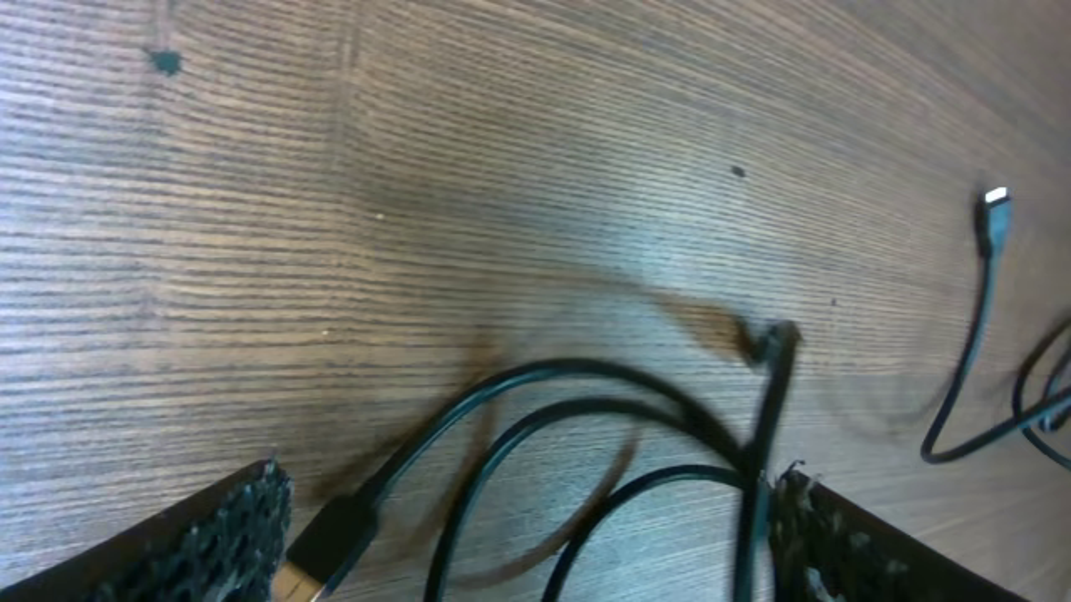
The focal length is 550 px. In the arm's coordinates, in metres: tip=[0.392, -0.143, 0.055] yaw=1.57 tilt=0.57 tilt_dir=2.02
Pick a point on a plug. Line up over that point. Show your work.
Plug: pixel (994, 201)
Where the gripper would land: (411, 374)
Error right in the image ≈ 0.350 m
Error up in the image ≈ 0.047 m
Image right, in the arm's axes = (cos(yaw), sin(yaw)) = (cos(1.57), sin(1.57)) = (0.001, 1.000)
Image up, in the arm's axes = (-sin(yaw), cos(yaw)) = (-1.000, 0.001)
Move = error right × image right + error up × image up = 0.350 × (0.001, 1.000) + 0.047 × (-1.000, 0.001) = (-0.047, 0.350) m
Target = tip + move = (0.392, -0.143) + (-0.047, 0.350) = (0.345, 0.207) m
Length of the move = √((-0.047)² + 0.350²) = 0.353 m
Lined up to begin with (within 0.02 m)? 0.353 ≥ 0.02, so no
